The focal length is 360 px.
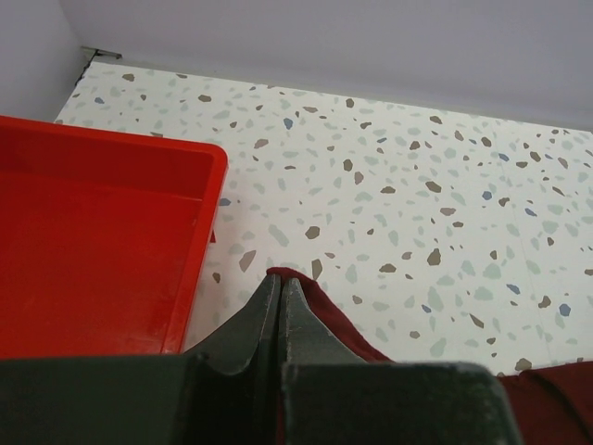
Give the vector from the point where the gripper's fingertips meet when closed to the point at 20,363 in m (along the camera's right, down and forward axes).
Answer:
(-0.018, -0.012, -0.115)

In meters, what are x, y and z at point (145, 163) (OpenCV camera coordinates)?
(-0.162, -0.064, 0.371)

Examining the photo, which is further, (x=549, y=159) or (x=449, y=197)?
(x=549, y=159)

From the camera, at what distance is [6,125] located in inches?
13.70

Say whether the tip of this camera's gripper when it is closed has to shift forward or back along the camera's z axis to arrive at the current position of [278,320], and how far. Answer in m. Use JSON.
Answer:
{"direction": "back", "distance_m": 0.049}

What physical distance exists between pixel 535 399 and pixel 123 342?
384 mm

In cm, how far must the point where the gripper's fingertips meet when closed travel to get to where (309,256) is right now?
24.4

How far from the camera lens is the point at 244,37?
50.9cm

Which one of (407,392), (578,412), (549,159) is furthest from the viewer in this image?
(549,159)

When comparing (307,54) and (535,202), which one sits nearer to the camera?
(535,202)

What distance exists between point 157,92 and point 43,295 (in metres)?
0.303

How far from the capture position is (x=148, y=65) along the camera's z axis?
0.540 meters

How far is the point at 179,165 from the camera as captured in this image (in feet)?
1.208

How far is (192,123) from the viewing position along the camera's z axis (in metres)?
0.477

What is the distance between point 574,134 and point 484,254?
29.1 cm

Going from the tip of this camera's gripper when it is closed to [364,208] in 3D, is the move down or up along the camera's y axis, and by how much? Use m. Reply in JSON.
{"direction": "up", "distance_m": 0.045}

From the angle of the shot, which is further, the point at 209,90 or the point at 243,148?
the point at 209,90

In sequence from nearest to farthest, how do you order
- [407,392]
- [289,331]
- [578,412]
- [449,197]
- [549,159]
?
1. [407,392]
2. [289,331]
3. [578,412]
4. [449,197]
5. [549,159]

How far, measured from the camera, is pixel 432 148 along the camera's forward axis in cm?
49.5

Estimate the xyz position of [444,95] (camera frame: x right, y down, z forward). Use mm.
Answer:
(219, -201, 554)

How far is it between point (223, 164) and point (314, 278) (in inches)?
5.82

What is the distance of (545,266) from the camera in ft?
1.361

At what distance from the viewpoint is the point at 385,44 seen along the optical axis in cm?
49.8

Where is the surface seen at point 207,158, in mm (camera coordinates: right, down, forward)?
(-94, -67, 356)

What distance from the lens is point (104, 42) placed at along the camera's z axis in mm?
539

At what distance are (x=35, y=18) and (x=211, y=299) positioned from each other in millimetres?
437

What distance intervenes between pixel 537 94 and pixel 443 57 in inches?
6.50
